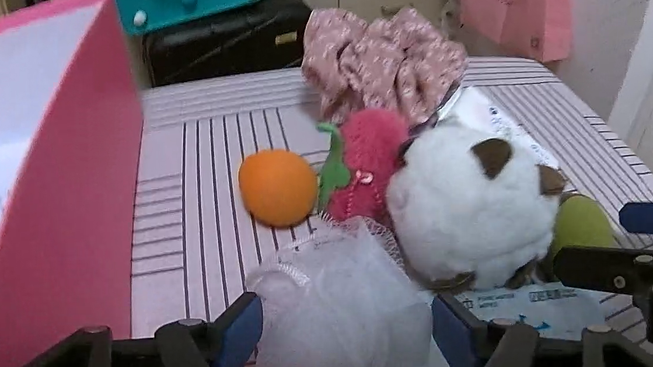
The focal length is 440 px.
### If I drag the orange ball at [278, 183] straight toward the white plush toy, which way does it move in the image, left or right?
Right.

### If the white plush toy and the orange ball were packed into a tray keeping their left-to-right order from the photo, which end would the white plush toy go in, left or right?
Right.

